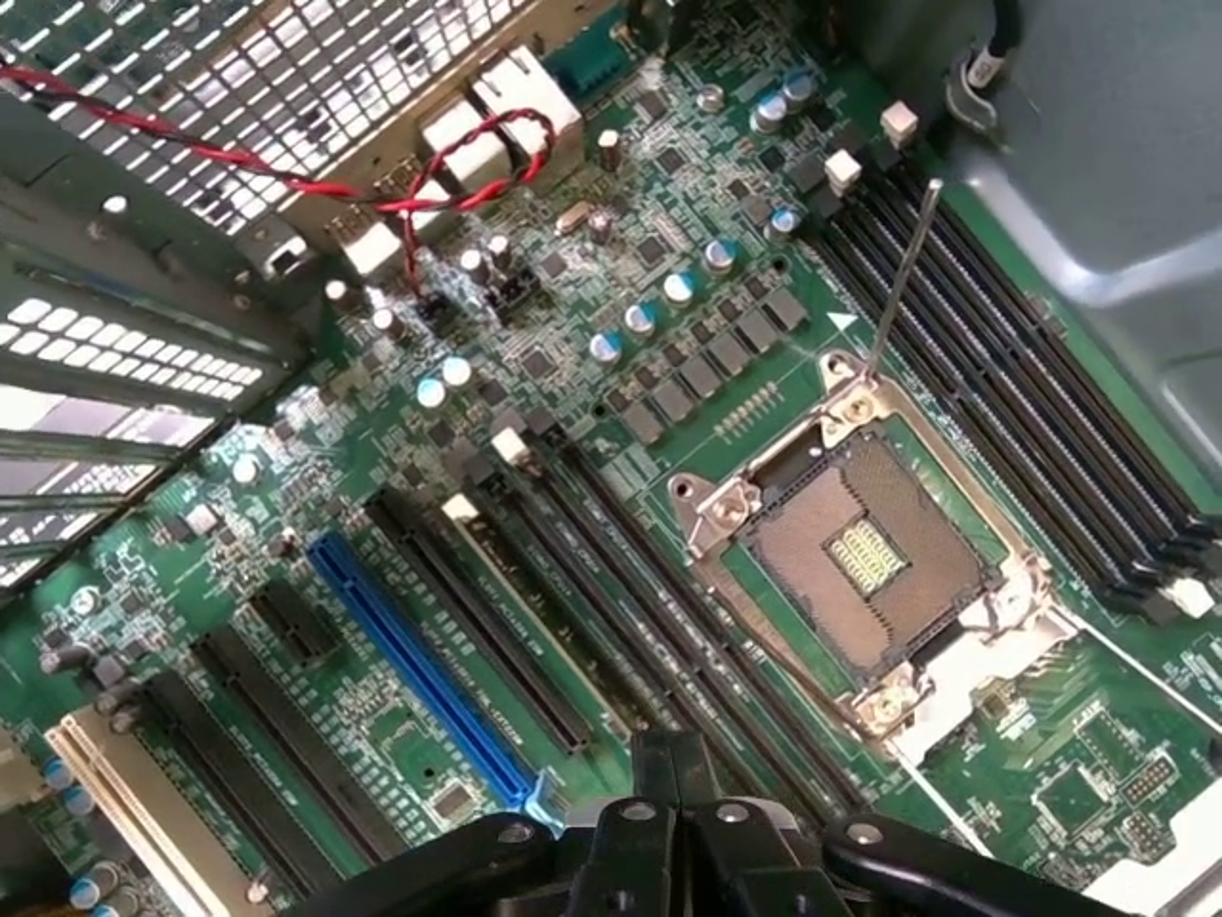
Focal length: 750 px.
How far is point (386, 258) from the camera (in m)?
0.20
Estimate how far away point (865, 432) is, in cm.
21.2
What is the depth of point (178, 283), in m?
0.16
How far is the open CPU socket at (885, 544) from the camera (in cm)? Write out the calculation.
Real size ≈ 7.8 cm
Endpoints: (761, 647), (972, 474)
Size in the image = √((972 - 761)² + (647 - 474)²) = 273 px
Depth = focal length × real size / size in the image = 750 × 7.8 / 273 = 21.4 cm
